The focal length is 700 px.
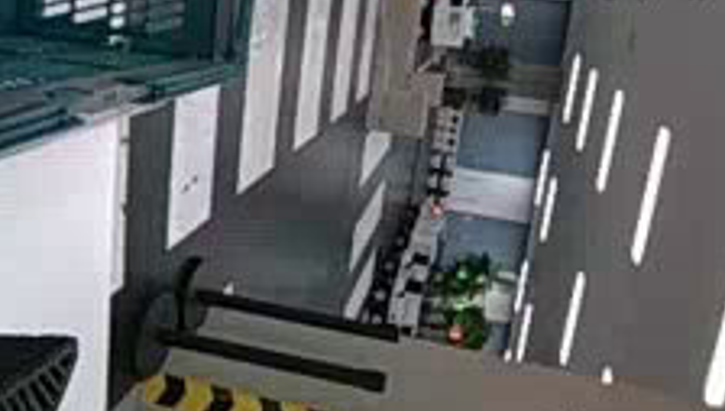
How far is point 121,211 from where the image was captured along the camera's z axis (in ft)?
7.36

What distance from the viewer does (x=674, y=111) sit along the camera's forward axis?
6.00 metres

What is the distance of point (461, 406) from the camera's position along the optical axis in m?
2.82

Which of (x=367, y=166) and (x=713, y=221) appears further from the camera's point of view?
(x=367, y=166)

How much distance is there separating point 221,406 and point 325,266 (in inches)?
131.65

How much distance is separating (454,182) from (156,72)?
43.390 feet

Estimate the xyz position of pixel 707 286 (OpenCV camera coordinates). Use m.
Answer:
(2.236, 0.517, 4.683)

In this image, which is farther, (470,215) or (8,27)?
(470,215)

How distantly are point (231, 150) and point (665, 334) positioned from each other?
3.81 meters

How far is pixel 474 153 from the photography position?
13255 mm

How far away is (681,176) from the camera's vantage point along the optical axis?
5594mm

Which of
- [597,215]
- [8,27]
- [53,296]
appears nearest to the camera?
[8,27]

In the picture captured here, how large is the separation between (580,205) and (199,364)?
7.86m

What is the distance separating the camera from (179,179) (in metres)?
2.63

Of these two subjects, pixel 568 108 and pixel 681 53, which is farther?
pixel 568 108

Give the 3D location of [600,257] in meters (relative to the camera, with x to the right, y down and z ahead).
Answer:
(2.667, 0.566, 8.061)

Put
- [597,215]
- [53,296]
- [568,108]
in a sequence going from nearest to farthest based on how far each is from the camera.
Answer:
[53,296] < [597,215] < [568,108]

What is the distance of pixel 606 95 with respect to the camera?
9.13m

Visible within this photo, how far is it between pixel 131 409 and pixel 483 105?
1123.7cm

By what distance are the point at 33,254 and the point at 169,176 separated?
6.851ft

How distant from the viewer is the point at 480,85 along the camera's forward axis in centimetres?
1306.3

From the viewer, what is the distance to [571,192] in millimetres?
10718

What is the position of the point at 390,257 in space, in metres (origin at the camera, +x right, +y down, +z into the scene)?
(0.408, 0.765, 10.821)
